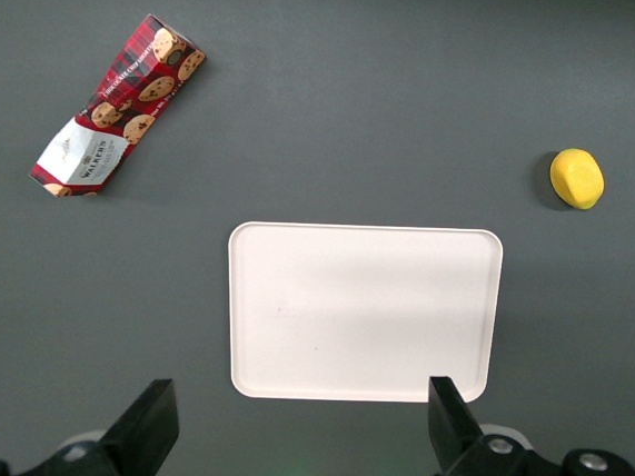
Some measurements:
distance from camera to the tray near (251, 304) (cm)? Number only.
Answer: 60.8
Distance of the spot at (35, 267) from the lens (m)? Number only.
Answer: 0.601
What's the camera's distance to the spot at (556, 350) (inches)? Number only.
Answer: 24.0
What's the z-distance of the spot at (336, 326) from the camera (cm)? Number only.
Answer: 61.2
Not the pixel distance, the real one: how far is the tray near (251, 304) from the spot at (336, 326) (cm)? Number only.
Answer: 12.3
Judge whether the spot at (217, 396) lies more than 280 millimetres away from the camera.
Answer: yes
